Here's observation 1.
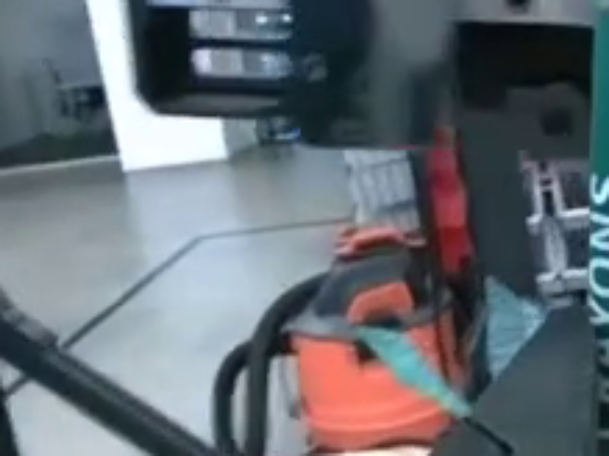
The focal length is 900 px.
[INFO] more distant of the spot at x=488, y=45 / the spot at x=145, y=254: spot at x=145, y=254
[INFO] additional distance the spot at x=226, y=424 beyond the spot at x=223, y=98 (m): 2.26
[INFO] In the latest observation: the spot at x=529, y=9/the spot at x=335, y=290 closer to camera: spot at x=529, y=9
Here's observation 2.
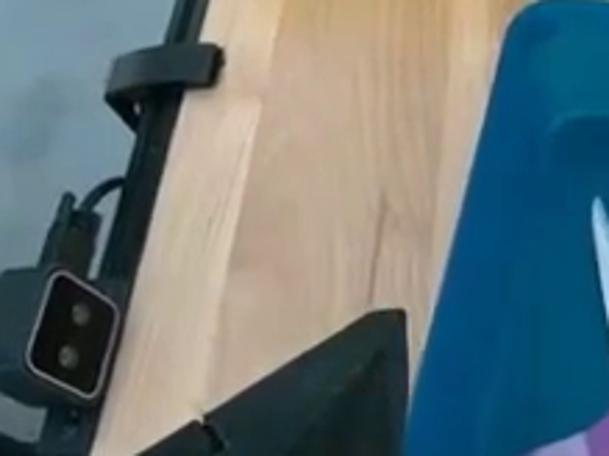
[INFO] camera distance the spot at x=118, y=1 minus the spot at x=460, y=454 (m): 1.54
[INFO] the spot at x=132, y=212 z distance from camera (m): 0.45
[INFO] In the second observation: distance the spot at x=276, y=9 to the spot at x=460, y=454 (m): 0.27
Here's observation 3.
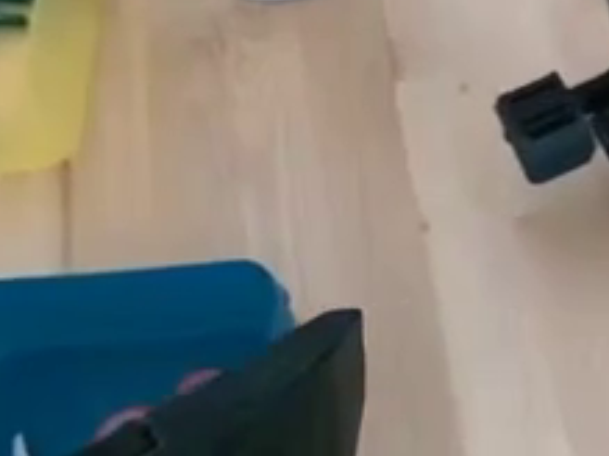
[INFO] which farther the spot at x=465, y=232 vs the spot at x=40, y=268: spot at x=40, y=268
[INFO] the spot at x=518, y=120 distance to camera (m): 0.37
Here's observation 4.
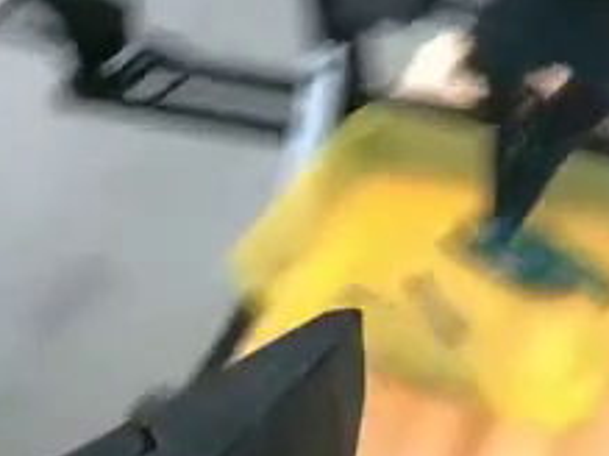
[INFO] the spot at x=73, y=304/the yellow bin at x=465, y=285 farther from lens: spot at x=73, y=304
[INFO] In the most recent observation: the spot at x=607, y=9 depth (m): 0.34
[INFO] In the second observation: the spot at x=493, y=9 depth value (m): 0.44
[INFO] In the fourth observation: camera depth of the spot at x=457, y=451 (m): 0.55
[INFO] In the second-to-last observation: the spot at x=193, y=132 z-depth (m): 0.53
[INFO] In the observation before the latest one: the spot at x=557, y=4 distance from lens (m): 0.49
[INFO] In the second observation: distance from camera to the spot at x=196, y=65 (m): 0.48
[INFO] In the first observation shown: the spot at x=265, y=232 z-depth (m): 5.04
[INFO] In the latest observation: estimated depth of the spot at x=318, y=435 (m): 0.09
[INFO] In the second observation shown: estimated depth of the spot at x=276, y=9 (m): 0.48
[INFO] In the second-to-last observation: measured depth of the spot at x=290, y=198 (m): 0.49
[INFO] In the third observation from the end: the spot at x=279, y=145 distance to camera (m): 0.44
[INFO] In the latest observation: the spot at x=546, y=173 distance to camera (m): 0.40
